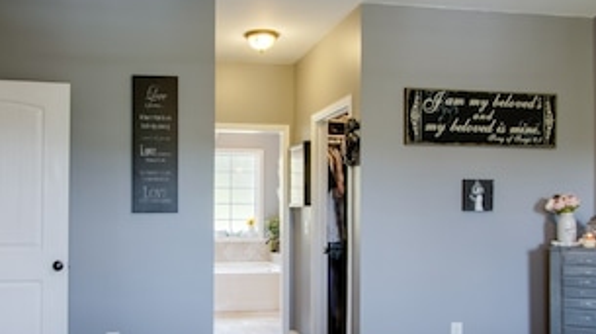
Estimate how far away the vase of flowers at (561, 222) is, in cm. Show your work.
Edges: (562, 193), (562, 245)
True span ≈ 33.9 cm
Span in pixels = 245 - 193 = 52 px
Focal length ≈ 560 px
Depth = focal length · true span / span in pixels = 560 · 33.9 / 52 = 365.1 cm
